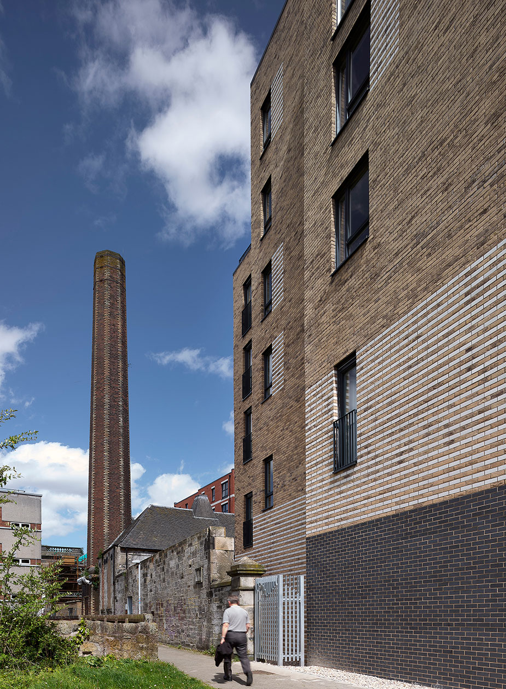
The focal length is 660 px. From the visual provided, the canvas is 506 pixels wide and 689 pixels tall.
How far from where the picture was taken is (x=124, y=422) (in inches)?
1892

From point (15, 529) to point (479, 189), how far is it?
340 inches

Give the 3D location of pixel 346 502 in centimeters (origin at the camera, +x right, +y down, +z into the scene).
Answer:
(170, 288, 1209)

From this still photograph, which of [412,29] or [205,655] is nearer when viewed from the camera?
[412,29]

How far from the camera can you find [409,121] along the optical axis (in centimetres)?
1091

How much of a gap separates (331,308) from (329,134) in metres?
4.09

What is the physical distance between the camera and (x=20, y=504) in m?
51.1

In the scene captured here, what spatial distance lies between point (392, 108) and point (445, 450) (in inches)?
242

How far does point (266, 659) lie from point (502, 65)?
1164 centimetres

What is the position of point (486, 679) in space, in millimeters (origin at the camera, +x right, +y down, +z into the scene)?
(2686, 3865, 7656)

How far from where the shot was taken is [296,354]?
17.1 metres

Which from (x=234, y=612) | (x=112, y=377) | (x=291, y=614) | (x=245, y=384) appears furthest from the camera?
(x=112, y=377)

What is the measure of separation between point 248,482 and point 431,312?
1259 cm

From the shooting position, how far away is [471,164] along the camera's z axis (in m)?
9.02

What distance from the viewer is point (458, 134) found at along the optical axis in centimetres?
939

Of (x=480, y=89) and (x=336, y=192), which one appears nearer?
(x=480, y=89)

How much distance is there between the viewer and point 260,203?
22219 millimetres

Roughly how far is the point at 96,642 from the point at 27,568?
144ft

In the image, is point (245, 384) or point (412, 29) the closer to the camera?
point (412, 29)

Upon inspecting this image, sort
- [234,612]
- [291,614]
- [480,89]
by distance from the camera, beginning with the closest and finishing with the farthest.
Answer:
1. [480,89]
2. [234,612]
3. [291,614]

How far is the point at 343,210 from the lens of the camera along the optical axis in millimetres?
14078

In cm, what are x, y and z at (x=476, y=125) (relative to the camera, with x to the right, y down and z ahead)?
(302, -296, 898)

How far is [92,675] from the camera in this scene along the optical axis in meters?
9.65
